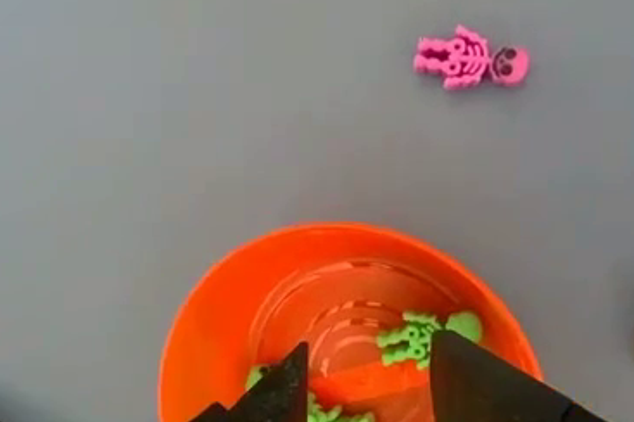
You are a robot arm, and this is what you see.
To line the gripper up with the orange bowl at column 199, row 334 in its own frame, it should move 4.5 centimetres left and 3.0 centimetres down.
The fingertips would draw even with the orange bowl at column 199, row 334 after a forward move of 6.8 centimetres.
